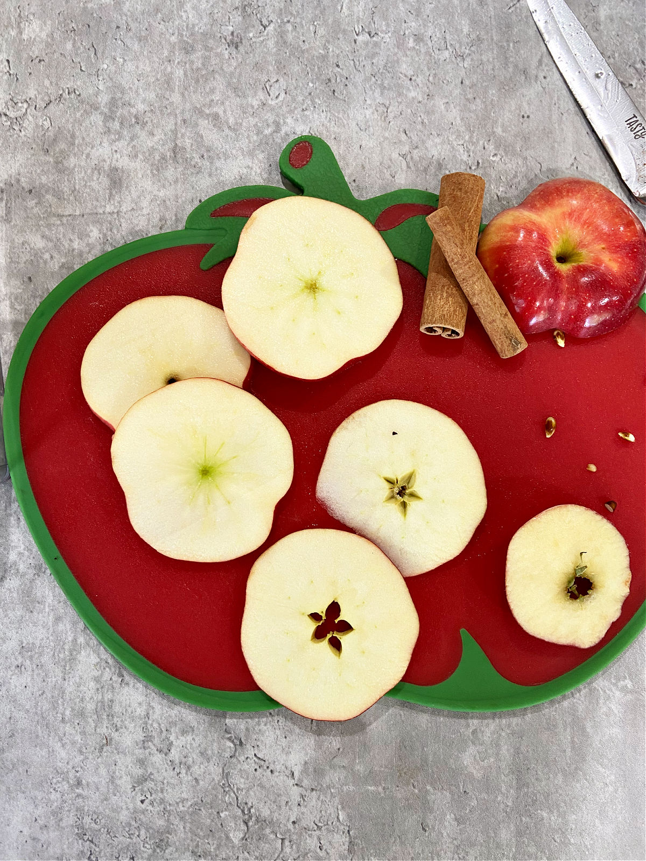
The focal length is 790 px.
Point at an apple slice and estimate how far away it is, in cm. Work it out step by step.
Location: (327, 624)
Edges: (314, 529), (341, 719)
Size in pixels = sqrt((341 - 314)^2 + (719 - 529)^2) = 192 px
Physical size: about 7.8 cm
Depth = focal length * physical size / size in pixels = 790 * 7.8 / 192 = 32.1 cm
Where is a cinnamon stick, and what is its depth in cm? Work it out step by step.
Location: (439, 271)
Edges: (439, 333), (466, 173)
Size in pixels = sqrt((466 - 439)^2 + (333 - 173)^2) = 162 px
Physical size: about 7.2 cm
Depth = focal length * physical size / size in pixels = 790 * 7.2 / 162 = 35.1 cm
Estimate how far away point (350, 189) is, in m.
0.368
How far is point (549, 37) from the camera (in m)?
0.384
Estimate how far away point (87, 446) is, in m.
0.341
